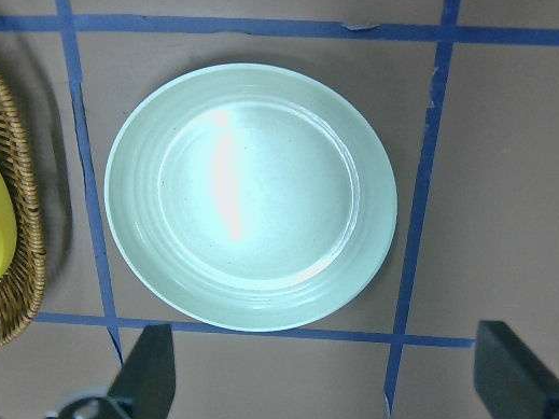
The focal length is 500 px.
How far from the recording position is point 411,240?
1.206 feet

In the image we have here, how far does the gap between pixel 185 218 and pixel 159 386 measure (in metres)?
0.242

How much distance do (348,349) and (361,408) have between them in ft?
0.224

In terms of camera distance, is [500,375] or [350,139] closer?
[500,375]

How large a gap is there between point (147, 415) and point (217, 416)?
0.373m

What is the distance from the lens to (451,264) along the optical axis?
14.72 inches

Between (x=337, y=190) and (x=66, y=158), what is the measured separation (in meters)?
0.193

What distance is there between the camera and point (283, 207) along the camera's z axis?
0.356m

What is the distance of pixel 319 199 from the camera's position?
0.351 metres

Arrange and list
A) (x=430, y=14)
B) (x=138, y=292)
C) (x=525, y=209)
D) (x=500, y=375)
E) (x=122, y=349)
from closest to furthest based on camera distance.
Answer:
(x=500, y=375) < (x=430, y=14) < (x=525, y=209) < (x=138, y=292) < (x=122, y=349)

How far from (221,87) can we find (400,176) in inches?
5.30

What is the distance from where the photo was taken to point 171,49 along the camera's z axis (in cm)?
32.2

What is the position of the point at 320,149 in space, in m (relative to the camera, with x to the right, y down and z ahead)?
(0.027, -0.040, 0.335)

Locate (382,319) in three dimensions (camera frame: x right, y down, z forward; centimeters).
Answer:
(8.2, 8.8, 39.9)

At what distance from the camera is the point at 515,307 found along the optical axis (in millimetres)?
386

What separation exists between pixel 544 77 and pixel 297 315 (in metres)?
0.231

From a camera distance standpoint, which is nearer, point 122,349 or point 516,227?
point 516,227

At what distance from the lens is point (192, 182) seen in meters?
0.353

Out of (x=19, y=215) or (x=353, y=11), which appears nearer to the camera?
(x=353, y=11)

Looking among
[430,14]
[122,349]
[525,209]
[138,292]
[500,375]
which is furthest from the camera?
[122,349]

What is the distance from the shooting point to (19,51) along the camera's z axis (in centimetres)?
33.0

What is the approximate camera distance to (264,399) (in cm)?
44.7

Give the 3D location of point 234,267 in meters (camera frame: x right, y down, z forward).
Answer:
(-0.034, 0.044, 0.380)
